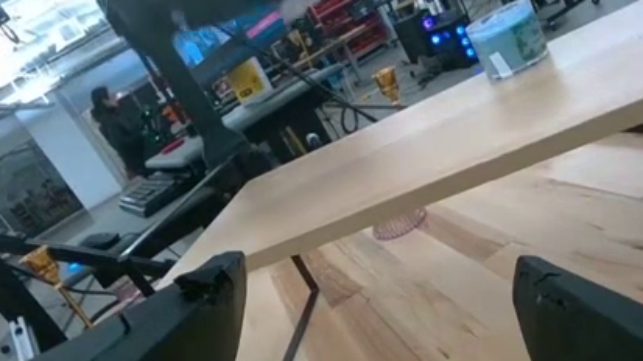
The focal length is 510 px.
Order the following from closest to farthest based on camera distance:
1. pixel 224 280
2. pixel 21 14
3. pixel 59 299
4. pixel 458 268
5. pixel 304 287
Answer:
pixel 224 280 < pixel 458 268 < pixel 304 287 < pixel 59 299 < pixel 21 14

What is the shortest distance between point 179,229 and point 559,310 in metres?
1.060

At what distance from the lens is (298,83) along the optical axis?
1.297 m

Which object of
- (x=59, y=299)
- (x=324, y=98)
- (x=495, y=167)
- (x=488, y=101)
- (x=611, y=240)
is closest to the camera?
(x=495, y=167)

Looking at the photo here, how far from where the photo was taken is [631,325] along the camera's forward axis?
0.233 feet

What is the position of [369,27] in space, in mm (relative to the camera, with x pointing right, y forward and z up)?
(398, 4166, 1258)

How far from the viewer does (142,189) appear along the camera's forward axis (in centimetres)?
136.0

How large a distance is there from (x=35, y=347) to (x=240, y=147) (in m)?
0.403

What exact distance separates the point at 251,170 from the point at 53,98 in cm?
324.3

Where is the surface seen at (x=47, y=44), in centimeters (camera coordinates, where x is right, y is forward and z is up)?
(-192.2, 358.9, 95.5)

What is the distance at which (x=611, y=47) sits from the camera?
1.057ft

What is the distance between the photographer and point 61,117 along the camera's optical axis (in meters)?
3.450

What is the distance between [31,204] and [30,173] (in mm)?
209

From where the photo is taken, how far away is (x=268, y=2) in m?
0.371

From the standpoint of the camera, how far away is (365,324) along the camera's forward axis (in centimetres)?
46.5

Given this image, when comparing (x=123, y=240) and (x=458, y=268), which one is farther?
(x=123, y=240)

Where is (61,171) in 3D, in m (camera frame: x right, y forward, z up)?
(-1.756, 3.447, 0.057)

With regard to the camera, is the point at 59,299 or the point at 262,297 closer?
the point at 262,297

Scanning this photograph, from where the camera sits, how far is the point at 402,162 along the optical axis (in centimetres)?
33.3

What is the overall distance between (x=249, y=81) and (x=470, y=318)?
1.095 meters

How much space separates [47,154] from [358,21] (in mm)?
2520

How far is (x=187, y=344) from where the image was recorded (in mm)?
75

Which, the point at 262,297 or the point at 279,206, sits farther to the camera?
the point at 262,297
